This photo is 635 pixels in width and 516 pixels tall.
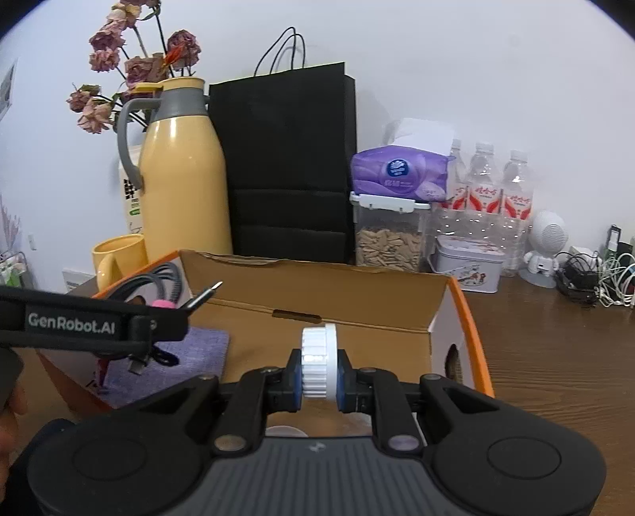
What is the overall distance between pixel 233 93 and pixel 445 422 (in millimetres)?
528

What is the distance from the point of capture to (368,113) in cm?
45.8

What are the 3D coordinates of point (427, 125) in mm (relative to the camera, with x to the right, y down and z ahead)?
(171, -253, 393)

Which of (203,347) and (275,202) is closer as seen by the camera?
(203,347)

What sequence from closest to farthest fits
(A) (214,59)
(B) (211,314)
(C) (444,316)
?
1. (C) (444,316)
2. (B) (211,314)
3. (A) (214,59)

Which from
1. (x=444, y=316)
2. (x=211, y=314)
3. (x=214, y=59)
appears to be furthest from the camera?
(x=214, y=59)

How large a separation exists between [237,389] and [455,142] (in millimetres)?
468

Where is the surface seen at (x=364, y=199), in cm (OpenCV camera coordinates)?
(6.4, -11.9, 39.3)

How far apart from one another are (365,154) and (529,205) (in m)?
0.297

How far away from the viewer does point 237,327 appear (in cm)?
32.2

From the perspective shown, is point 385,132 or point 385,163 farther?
point 385,132

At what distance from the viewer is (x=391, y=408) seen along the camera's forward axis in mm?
72

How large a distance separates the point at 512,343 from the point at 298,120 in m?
0.422

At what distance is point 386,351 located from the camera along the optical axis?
28.3 centimetres

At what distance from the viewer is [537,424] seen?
0.169 ft

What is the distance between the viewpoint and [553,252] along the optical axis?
404 millimetres

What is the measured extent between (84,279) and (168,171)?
0.906 metres

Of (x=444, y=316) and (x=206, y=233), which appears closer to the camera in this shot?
(x=444, y=316)

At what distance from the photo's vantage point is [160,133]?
317mm

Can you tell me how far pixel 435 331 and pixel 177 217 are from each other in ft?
1.137

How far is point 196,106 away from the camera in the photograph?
33.2 cm

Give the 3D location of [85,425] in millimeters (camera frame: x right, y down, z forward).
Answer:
(-57, 34, 49)

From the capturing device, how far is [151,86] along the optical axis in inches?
11.12
